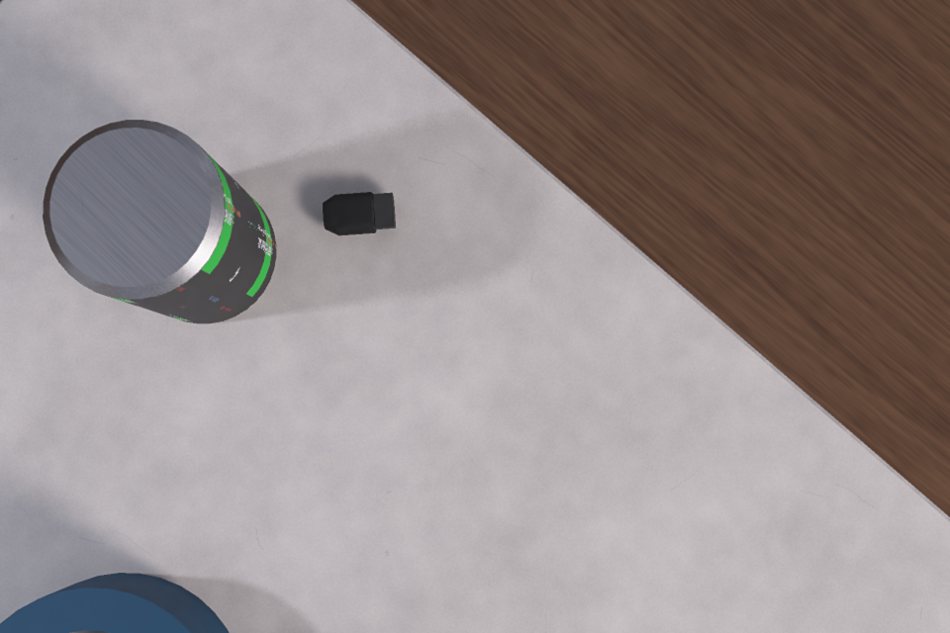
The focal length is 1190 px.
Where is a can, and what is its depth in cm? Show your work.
Position in the image: (157, 224)
Edges: (134, 305), (190, 138)
Size in pixels = √((190 - 134)² + (305 - 138)²) = 176 px
Physical size ≈ 6.4 cm
Distance from the camera = focal length × physical size / size in pixels = 1190 × 6.4 / 176 = 43.3 cm
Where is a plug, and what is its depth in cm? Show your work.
Position in the image: (358, 213)
Edges: (323, 216), (394, 211)
Size in pixels = √((394 - 323)² + (216 - 211)²) = 71 px
Physical size ≈ 3.2 cm
Distance from the camera = focal length × physical size / size in pixels = 1190 × 3.2 / 71 = 53.6 cm
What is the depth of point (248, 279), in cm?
50.4
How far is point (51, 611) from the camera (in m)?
0.489
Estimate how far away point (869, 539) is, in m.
0.539
